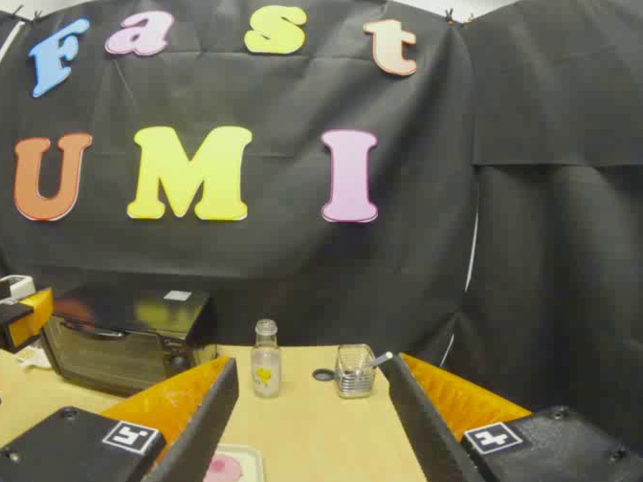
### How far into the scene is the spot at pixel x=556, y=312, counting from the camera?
about 615 mm

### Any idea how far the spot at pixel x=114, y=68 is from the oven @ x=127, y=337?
about 890 mm

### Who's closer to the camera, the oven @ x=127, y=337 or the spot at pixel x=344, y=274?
the oven @ x=127, y=337

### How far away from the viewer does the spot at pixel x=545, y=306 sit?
about 651 mm

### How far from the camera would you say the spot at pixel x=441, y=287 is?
about 960 mm

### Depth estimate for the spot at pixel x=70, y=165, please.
about 660 mm

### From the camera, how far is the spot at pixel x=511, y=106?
about 760 mm

